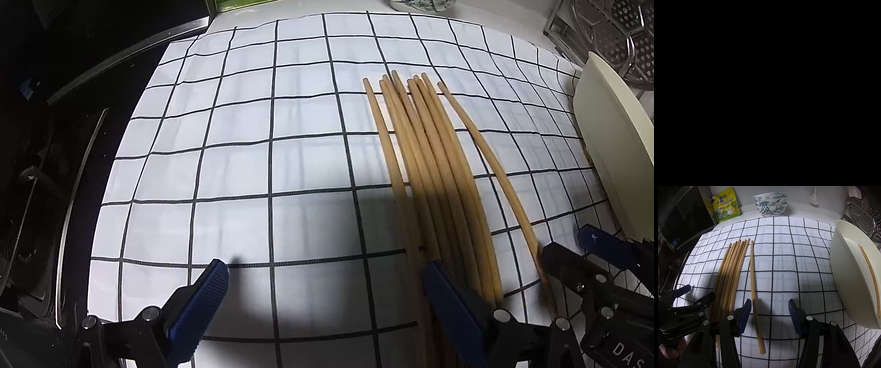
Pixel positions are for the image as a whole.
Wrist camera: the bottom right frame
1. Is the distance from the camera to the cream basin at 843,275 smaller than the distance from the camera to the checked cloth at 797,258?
Yes
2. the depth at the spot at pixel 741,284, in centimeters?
Around 15.3 cm
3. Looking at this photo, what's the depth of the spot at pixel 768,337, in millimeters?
Around 113 mm
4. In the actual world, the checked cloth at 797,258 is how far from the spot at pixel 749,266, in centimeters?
Around 10.0 cm
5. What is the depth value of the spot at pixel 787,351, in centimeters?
Around 10.0 cm
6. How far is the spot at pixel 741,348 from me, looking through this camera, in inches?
Around 4.1 in
